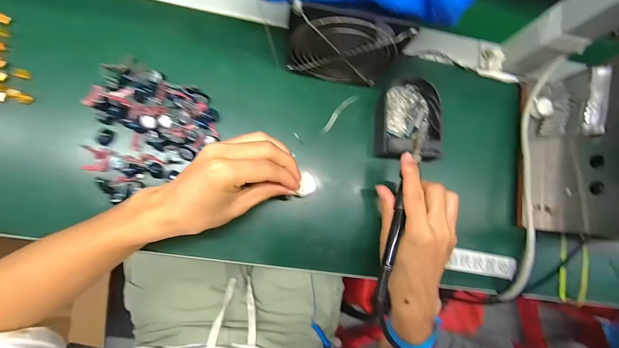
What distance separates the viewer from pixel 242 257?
324mm

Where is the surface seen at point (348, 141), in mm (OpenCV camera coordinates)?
(48, -40, 347)

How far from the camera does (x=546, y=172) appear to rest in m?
0.37

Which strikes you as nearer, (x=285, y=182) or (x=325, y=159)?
(x=285, y=182)

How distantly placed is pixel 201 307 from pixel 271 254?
10.86 inches

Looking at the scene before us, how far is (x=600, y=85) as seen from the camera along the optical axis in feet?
1.03

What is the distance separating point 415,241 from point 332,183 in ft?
0.39

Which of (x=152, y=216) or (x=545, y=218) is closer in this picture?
(x=152, y=216)

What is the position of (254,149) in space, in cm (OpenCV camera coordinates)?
(-4.9, -2.2, 24.6)

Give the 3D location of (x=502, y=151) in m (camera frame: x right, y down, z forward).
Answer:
(0.268, -0.031, 0.385)

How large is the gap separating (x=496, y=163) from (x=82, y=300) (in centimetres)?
105.5

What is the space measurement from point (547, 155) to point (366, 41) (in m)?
0.30

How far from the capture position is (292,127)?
1.115 feet

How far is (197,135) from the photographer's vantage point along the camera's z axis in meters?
0.32

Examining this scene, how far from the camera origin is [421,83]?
357 millimetres

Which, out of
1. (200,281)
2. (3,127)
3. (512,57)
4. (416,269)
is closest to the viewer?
(416,269)

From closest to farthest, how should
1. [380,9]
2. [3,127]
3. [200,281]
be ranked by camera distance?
1. [380,9]
2. [3,127]
3. [200,281]

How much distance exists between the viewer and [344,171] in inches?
13.61

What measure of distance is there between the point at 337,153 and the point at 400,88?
0.384ft

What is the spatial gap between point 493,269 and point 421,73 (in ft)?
0.90

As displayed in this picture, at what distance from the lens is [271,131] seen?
336mm

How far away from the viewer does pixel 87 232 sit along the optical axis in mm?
252

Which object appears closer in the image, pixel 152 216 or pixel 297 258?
pixel 152 216
